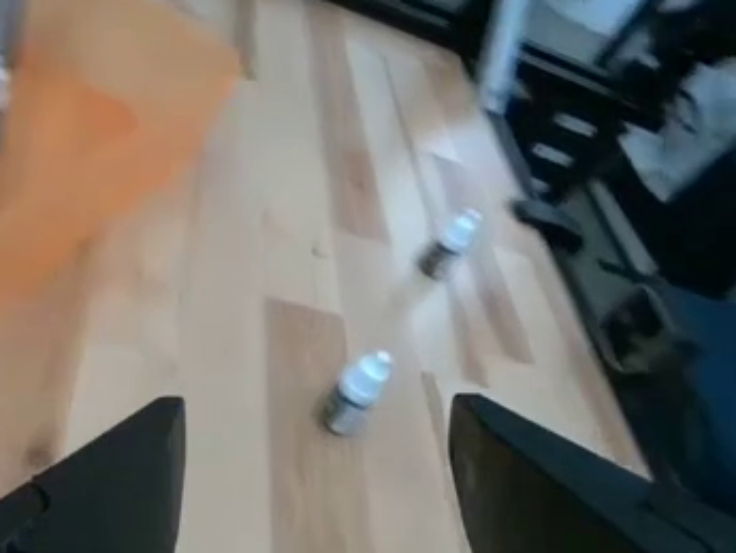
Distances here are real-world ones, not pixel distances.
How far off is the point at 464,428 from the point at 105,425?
0.209m

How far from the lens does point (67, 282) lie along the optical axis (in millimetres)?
309

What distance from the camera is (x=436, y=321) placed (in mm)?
427

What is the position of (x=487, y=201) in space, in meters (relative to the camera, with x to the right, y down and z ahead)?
(0.091, -0.058, 0.569)

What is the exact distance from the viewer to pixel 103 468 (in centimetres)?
7.4

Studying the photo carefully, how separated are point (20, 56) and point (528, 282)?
37.1cm

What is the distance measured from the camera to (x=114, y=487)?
0.229 ft

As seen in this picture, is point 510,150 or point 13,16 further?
point 510,150

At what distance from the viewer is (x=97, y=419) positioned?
0.881ft

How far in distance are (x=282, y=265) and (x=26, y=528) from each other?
0.336 metres

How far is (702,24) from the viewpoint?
2.669 feet

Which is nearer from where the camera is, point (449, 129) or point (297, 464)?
point (297, 464)

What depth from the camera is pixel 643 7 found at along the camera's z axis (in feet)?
11.164

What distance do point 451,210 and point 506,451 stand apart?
1.485 ft

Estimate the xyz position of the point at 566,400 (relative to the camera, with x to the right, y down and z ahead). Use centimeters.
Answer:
(11.7, 7.5, 43.3)

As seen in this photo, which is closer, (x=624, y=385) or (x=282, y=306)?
(x=282, y=306)

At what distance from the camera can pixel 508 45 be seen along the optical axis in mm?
729

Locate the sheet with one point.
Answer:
[86,154]
